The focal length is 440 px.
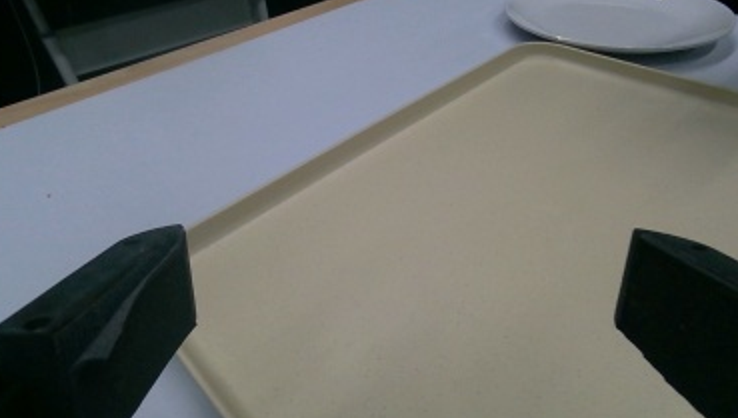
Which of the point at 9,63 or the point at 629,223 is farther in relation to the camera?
the point at 9,63

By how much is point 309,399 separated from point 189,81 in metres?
0.33

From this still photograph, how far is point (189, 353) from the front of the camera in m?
0.18

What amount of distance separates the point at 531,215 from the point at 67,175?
0.30 meters

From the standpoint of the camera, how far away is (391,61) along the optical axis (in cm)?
40.6

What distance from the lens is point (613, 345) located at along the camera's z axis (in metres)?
0.18

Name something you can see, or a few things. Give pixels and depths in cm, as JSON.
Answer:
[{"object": "big tan tray", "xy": [499, 251], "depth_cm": 22.7}, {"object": "white plate", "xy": [621, 13], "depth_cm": 45.7}]

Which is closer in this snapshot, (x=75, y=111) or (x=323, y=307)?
(x=323, y=307)

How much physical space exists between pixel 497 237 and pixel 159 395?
0.18m

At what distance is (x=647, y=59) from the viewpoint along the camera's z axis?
38.4cm

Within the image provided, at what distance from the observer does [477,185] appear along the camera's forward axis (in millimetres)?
267

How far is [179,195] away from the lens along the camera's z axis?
27.2 cm

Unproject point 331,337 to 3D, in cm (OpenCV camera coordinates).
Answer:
(-1.7, 5.7, 19.2)

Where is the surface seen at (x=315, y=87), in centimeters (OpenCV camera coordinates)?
(-4.6, -10.4, 37.3)

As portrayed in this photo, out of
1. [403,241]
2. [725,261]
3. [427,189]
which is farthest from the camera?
[427,189]

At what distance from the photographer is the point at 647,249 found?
8.0 cm

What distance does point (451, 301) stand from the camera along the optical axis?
20.5 cm

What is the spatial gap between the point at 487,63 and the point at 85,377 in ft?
1.19
